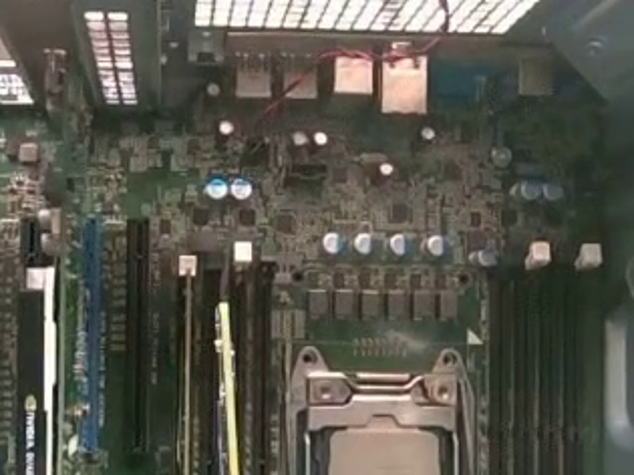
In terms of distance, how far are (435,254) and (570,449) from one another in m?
0.10

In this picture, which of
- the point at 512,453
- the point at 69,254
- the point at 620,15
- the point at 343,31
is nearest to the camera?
the point at 69,254

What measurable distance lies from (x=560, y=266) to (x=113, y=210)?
177 millimetres

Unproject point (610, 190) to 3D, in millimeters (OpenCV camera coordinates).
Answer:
(115, -17, 343)

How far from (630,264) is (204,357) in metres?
0.17

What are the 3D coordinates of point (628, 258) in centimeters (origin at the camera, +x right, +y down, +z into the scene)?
(11.9, 0.9, 33.0)

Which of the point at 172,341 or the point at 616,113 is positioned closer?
the point at 172,341

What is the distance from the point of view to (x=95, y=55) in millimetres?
253

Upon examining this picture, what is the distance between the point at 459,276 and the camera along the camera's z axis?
331mm

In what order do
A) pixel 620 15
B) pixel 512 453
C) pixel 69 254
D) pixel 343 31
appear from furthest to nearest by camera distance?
1. pixel 512 453
2. pixel 343 31
3. pixel 620 15
4. pixel 69 254

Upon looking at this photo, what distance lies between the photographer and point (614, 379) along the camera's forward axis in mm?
334

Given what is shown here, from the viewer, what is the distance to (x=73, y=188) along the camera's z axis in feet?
0.82

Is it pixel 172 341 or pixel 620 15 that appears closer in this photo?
pixel 620 15

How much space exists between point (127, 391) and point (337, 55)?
147 millimetres

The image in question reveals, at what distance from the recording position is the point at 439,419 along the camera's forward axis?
31.5cm

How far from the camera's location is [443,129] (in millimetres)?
339

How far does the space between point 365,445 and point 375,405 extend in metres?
0.02

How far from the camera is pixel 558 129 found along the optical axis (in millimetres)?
348

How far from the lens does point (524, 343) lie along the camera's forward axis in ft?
1.08

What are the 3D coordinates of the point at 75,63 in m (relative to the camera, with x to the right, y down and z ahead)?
(-0.077, -0.056, 0.254)

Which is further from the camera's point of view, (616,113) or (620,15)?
(616,113)

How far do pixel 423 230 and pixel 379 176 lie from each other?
0.03 m

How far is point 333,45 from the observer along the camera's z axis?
0.30 m
